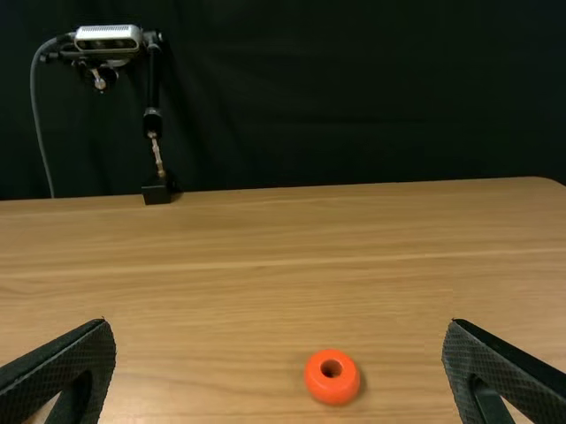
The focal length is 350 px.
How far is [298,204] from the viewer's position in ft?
1.89

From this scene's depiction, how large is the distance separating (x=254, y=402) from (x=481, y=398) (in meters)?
0.23

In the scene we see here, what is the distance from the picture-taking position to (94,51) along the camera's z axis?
45.4 centimetres

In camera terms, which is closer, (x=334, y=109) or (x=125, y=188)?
(x=334, y=109)

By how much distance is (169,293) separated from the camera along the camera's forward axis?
39.2 centimetres

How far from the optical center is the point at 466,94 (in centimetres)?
64.6

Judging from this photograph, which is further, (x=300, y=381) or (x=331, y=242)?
(x=331, y=242)

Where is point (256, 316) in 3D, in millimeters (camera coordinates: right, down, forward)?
(-22, 106, 352)

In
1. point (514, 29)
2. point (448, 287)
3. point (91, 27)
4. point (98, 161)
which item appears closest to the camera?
point (448, 287)

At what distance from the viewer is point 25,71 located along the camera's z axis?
26.65 inches

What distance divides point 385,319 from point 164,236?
0.33 meters

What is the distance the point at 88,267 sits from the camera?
447 mm

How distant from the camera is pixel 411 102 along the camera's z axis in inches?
25.97

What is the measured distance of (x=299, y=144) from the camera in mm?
714

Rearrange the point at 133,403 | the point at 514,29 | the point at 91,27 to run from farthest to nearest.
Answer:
the point at 514,29, the point at 91,27, the point at 133,403

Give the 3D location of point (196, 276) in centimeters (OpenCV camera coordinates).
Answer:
(-9.8, 7.6, 41.8)

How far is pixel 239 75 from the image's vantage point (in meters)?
0.67

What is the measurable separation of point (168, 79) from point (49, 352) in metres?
0.70

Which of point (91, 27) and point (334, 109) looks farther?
point (334, 109)

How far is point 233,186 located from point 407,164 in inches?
14.78

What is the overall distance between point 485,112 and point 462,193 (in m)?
0.20

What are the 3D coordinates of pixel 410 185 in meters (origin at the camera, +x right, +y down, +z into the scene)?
(0.239, -0.050, 0.615)

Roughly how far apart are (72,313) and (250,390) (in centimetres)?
22.6
